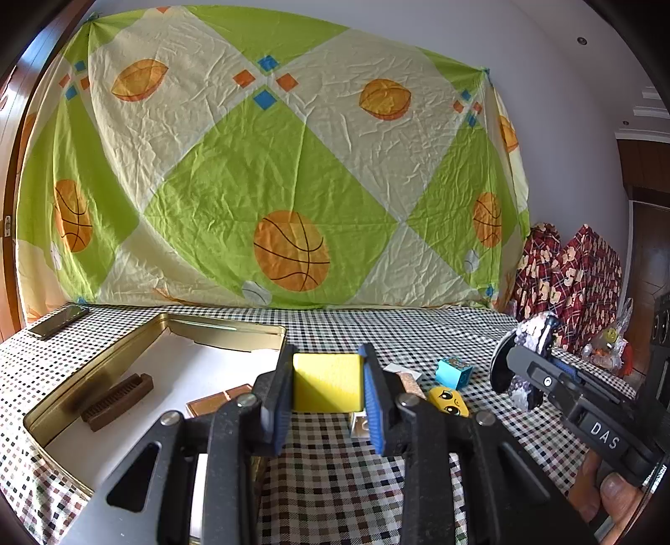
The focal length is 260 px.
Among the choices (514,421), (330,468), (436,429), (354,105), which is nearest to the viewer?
(436,429)

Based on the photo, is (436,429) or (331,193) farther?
(331,193)

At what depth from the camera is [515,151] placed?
0.568m

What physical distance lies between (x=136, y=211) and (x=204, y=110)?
0.242m

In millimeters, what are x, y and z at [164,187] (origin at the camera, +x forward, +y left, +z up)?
(388, 310, 189)

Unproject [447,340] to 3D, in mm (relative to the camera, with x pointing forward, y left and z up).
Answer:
(455, -234, -105)

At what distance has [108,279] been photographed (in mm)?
396

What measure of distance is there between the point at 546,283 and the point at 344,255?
74.7 cm

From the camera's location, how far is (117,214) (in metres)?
0.378

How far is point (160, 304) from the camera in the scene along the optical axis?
1.525ft

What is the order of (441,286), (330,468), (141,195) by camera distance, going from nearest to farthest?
1. (330,468)
2. (141,195)
3. (441,286)

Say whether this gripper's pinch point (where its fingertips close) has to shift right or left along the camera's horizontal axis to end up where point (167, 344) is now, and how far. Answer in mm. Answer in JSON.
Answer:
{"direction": "left", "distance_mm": 228}

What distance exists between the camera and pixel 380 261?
55.5 cm

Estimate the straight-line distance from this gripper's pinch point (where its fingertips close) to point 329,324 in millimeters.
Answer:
365

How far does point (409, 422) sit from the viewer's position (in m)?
0.070

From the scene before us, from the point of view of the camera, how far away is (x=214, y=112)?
37.7 cm

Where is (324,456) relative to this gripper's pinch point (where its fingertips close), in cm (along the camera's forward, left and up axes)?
(5.7, 0.2, -11.3)

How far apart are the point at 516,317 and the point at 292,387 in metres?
0.893

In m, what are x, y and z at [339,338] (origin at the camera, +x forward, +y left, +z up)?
(0.441, -0.021, -0.089)

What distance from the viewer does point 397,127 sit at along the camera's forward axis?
49.1cm

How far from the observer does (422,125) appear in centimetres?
50.5

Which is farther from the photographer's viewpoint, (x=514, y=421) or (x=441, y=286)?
(x=441, y=286)

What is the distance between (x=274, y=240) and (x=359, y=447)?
387 millimetres

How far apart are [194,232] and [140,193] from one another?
149 mm

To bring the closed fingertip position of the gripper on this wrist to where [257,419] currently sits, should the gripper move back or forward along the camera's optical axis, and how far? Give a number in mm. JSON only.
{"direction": "back", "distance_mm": 57}

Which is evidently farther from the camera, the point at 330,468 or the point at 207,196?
the point at 207,196

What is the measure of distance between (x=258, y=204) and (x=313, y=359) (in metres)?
0.414
